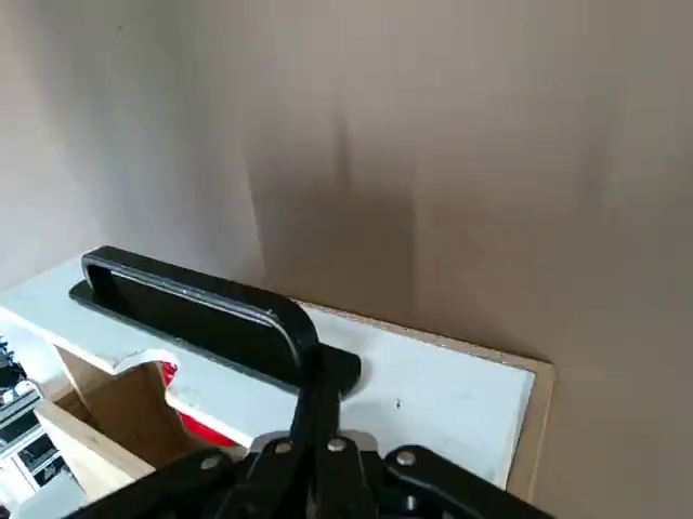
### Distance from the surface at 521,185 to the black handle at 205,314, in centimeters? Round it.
They're about 20 centimeters apart.

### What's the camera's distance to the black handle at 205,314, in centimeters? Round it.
Around 21 centimeters.

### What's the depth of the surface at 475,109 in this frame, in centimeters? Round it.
It's about 26 centimeters away.

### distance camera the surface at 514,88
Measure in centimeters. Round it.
That's 24 centimeters.

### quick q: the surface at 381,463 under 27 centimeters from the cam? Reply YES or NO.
YES

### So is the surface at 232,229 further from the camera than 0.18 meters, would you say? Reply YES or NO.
YES

